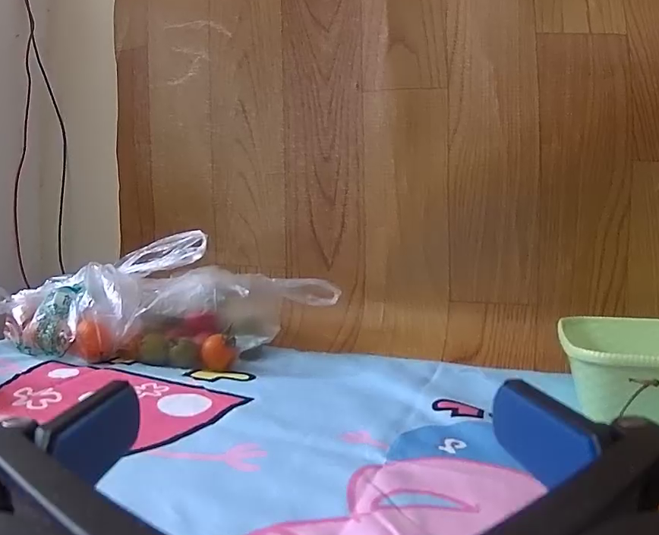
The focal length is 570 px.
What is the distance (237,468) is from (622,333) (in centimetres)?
35.5

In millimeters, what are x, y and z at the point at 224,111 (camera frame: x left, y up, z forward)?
(117, 172, 605)

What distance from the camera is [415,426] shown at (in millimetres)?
351

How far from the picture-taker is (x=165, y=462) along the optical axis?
0.29 meters

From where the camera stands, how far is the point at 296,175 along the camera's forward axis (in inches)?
23.21

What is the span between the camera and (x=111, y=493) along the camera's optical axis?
0.835 feet

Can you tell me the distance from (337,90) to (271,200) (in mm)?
137

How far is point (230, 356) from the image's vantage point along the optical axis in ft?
1.55

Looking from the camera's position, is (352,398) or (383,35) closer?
(352,398)

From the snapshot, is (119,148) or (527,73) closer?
(527,73)

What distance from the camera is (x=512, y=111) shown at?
0.49 m

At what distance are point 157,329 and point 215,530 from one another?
27.3 cm

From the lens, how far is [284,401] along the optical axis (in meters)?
0.40

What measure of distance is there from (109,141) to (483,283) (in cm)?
48.3

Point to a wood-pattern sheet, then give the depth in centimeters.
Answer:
[446,98], 51.6 centimeters

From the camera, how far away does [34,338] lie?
1.511 ft

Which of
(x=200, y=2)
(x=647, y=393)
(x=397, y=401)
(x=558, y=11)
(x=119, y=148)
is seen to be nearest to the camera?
(x=647, y=393)

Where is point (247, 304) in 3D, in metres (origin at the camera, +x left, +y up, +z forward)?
(0.074, -0.034, 0.508)
